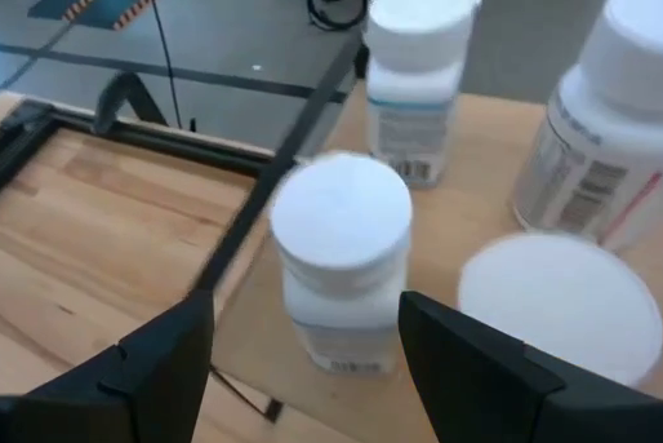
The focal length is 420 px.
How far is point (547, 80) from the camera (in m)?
1.557
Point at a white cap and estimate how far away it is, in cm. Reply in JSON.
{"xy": [633, 52], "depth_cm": 11.5}
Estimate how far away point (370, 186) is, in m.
0.117
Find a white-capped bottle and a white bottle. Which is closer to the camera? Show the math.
White-capped bottle: at (417, 36), depth ≈ 15.5 cm
White bottle: at (342, 208), depth ≈ 11.6 cm
Comparison: 11.6 < 15.5
Closer to the camera: white bottle
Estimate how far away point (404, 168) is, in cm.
20.5
